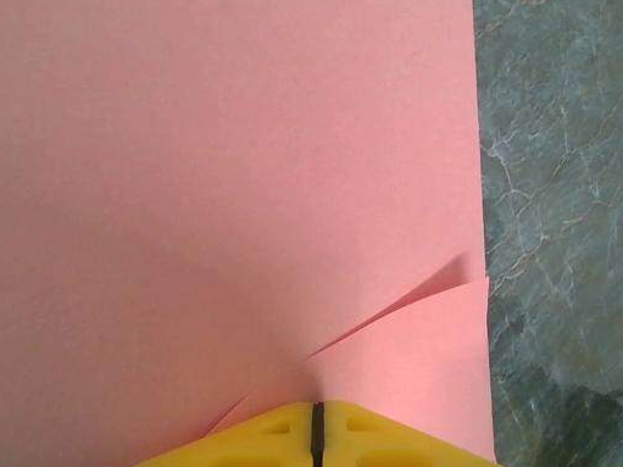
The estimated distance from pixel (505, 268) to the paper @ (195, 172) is 8 cm.
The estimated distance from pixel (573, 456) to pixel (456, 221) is 12 cm.
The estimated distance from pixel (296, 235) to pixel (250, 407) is 3 cm.
